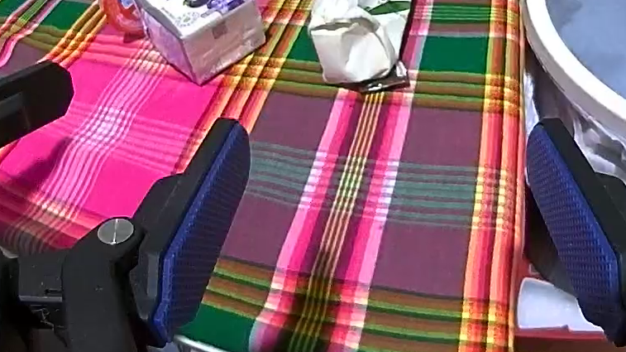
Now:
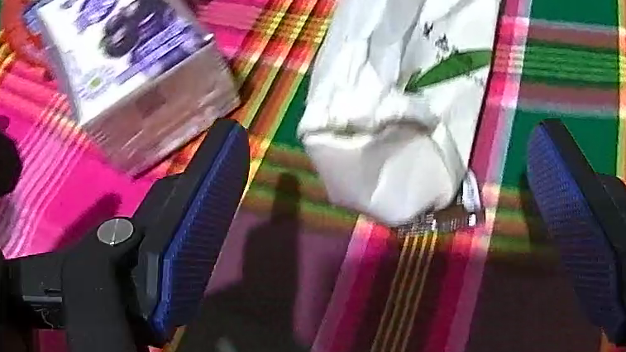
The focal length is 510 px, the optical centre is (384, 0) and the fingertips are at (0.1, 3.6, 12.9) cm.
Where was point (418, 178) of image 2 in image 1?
[371, 57]
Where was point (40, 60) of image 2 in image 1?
[126, 26]
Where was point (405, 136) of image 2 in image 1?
[363, 30]
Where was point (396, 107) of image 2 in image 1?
[358, 12]
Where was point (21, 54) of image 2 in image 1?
[110, 24]
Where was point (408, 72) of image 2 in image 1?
[362, 5]
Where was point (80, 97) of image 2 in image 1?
[178, 27]
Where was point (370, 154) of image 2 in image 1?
[345, 39]
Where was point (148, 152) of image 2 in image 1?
[212, 66]
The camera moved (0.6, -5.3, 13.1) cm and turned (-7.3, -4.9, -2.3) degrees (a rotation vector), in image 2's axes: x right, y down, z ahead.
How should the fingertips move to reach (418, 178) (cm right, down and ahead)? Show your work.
Same point in image 1: (371, 57)
Lens distortion: small
Without the rotation = (371, 57) rotated by (7.3, 4.9, 2.3) degrees = (414, -8)
Disparity in y = -8 - 178 = -186 px
Pixels from centre = -8 - 0 = -8 px
Depth = (focal length * move down - pixels from centre * move ahead) / disparity = (510 * (-5.3) - (-8) * 13.1) / (-186) = (-2703 - (-104.8)) / (-186) = -2598.2 / (-186) = 14.0 cm
Right of the camera: about 1.0 cm
Down from the camera: about 5.1 cm
From the fingertips = (right, down, depth) - fingertips = (1.0, 5.1, 14.0) - (0.1, 3.6, 12.9) = (0.9, 1.5, 1.1) cm
Is that point where the fingertips would close? maybe
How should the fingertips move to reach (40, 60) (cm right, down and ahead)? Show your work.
Same point in image 1: (126, 26)
Lens distortion: too large to triangulate
Depth by eye: about 17.8 cm
Right of the camera: about -14.4 cm
Down from the camera: about 2.5 cm
From the fingertips = (right, down, depth) - fingertips = (-14.4, 2.5, 17.8) - (0.1, 3.6, 12.9) = (-14.5, -1.1, 4.9) cm
Is that point where the fingertips would close? no
